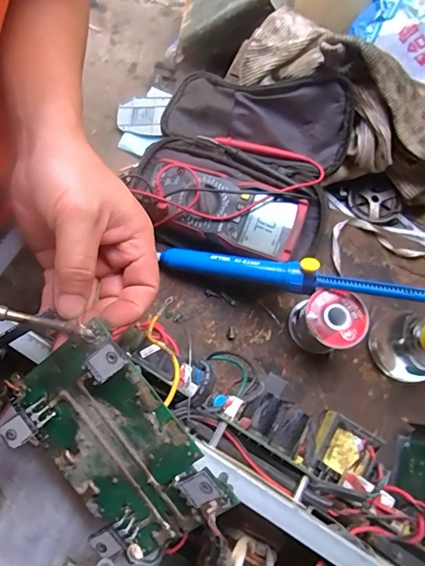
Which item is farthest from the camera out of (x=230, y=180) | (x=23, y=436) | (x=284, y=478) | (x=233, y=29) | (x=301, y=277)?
(x=233, y=29)

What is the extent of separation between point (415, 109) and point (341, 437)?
38.4 centimetres

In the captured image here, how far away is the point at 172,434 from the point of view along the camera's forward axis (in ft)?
0.758

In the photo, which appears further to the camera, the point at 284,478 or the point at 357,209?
the point at 357,209

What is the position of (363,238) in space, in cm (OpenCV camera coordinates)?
(18.5, -5.7, 53.6)

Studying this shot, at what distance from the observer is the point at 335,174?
524 mm

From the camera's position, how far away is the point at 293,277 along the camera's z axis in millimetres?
441

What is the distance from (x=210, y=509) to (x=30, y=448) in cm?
14.6

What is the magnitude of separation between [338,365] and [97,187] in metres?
0.367

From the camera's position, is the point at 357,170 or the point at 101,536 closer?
the point at 101,536

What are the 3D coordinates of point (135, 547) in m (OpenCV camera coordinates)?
(-0.046, 0.155, 0.245)

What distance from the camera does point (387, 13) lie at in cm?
120.2

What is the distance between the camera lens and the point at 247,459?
28.6cm

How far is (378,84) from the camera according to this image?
471 millimetres

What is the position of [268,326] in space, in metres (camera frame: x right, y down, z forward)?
(0.063, 0.049, 0.498)

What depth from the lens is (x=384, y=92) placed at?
475 millimetres

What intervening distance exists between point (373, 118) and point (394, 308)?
224 mm

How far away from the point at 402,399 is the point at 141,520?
1.186 feet

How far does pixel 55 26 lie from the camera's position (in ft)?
0.958

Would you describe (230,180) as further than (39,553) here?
Yes

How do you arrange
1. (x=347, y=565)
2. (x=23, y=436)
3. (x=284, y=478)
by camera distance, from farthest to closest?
(x=284, y=478), (x=347, y=565), (x=23, y=436)

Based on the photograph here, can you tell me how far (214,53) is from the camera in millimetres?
1423

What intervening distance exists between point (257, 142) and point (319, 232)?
0.461 ft
